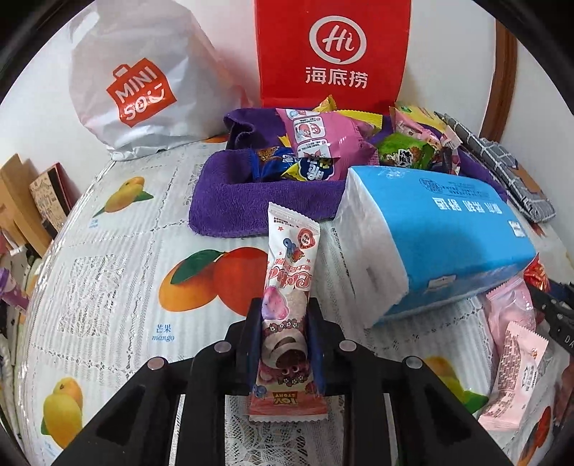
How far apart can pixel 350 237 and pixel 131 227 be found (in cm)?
18.8

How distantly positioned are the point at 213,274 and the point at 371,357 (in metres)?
0.109

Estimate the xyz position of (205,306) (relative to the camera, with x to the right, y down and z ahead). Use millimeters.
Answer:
(-47, 35, 126)

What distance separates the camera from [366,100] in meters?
0.268

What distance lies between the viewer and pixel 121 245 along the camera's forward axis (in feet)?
0.514

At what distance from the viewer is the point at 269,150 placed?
0.673 ft

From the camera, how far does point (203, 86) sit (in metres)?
0.215

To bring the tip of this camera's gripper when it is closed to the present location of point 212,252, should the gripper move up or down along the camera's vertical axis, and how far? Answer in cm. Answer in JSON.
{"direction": "up", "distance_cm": 3.2}

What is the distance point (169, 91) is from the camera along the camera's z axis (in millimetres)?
200

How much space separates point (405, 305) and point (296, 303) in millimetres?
51

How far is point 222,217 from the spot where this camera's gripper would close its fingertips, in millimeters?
73

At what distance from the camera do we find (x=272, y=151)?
203 mm

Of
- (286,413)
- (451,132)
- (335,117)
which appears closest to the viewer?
(286,413)

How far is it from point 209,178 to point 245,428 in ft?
0.527

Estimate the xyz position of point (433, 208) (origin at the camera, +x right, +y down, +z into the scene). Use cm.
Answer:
(7.9, -2.1, 9.4)

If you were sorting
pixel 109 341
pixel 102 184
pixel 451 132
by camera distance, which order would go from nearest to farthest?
pixel 109 341 < pixel 451 132 < pixel 102 184

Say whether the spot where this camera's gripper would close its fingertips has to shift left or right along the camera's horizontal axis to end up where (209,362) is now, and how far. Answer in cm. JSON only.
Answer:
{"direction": "left", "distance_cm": 2.5}

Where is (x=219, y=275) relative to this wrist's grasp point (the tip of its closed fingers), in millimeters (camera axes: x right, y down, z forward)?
(-42, -18, 10)

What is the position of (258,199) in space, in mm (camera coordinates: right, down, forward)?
(-16, -32, 140)

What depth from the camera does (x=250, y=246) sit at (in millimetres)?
155

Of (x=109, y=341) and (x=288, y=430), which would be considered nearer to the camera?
(x=288, y=430)

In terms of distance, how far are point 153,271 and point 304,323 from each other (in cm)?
11.4

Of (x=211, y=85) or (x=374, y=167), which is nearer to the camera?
(x=374, y=167)

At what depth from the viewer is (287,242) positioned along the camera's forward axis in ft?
0.351

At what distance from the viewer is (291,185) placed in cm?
14.0

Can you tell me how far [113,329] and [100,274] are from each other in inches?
2.27

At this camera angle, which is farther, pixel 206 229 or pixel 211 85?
pixel 211 85
